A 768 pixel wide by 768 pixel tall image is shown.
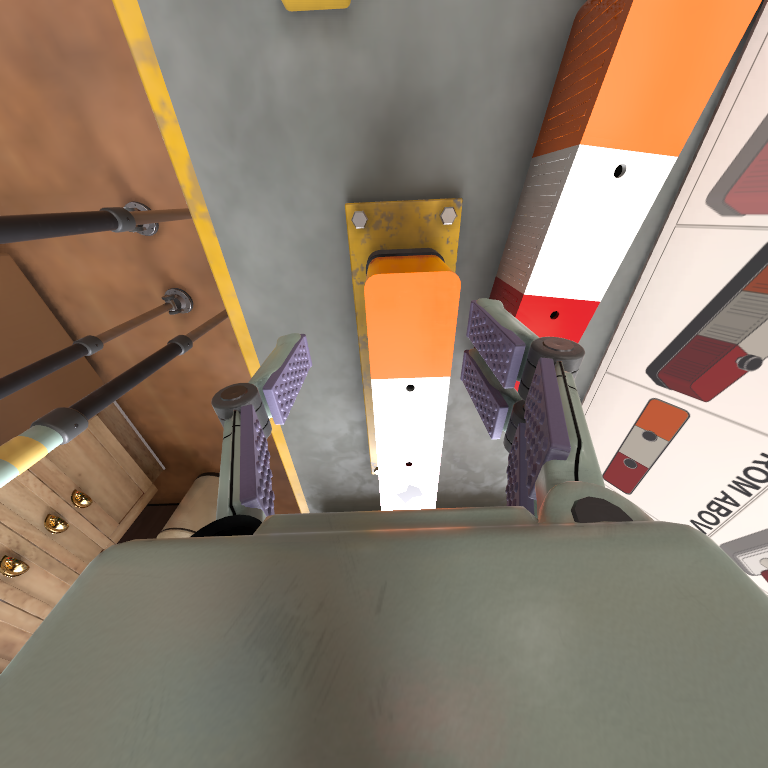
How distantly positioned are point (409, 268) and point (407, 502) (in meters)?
0.228

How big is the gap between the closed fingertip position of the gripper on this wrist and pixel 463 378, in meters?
0.044

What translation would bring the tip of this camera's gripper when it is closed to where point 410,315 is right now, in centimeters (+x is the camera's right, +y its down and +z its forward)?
(1.5, -3.1, 4.3)

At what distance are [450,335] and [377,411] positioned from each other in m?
0.082

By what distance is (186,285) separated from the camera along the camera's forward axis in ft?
3.405

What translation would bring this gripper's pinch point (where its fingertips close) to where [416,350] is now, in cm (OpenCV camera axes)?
(2.1, -1.1, 5.7)

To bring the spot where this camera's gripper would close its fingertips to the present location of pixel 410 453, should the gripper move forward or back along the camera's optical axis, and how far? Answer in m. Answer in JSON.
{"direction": "forward", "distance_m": 0.114}

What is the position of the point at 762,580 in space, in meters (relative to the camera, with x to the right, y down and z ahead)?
(0.326, 0.169, 0.234)

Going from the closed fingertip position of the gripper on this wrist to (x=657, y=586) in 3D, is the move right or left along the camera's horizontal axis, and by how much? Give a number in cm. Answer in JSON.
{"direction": "right", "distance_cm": 2.9}

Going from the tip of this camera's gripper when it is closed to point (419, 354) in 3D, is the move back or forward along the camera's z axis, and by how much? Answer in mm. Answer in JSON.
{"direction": "forward", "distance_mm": 59}

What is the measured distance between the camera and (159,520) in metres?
1.700

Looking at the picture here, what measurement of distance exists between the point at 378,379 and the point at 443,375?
4.8cm

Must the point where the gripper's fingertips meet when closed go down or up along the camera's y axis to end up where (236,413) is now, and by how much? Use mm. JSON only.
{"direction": "down", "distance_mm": 22}

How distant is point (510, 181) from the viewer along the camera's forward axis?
0.675ft

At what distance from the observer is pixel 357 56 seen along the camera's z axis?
0.559 ft

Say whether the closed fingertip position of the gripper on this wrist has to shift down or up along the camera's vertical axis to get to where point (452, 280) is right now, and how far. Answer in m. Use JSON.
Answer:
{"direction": "up", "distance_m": 0.049}

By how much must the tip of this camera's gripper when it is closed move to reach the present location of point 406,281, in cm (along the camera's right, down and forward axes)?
(1.2, -4.9, 3.2)

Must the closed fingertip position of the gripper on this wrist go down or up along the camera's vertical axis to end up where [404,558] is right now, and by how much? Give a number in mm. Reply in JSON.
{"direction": "down", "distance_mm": 34}

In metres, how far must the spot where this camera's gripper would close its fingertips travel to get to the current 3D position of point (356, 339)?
0.154

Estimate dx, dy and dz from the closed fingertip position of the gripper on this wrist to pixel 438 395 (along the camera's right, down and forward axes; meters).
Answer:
(0.040, 0.021, 0.078)
